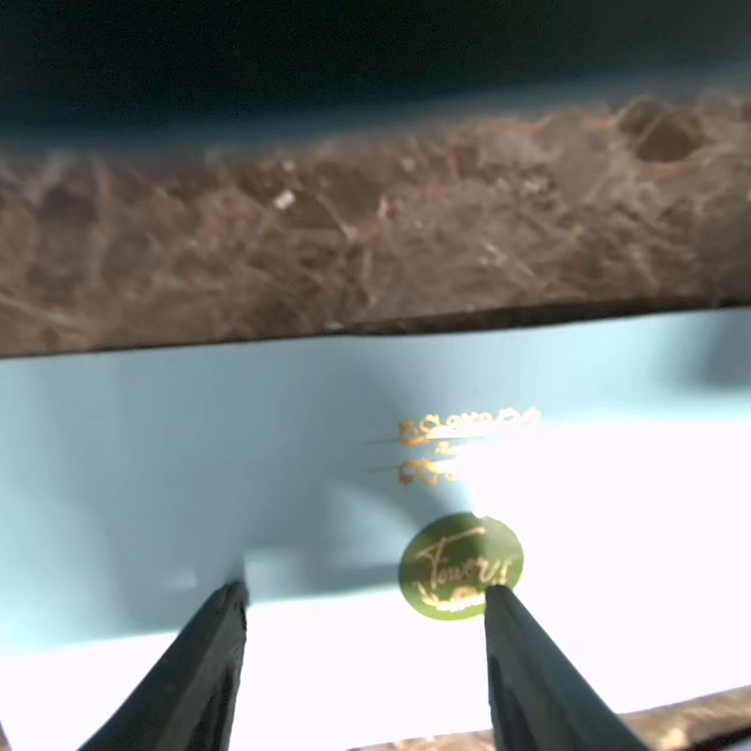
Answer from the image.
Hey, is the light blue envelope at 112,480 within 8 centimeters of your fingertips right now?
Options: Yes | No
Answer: Yes
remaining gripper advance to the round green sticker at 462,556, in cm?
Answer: 0.6 centimeters
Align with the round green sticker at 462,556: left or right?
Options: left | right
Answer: right
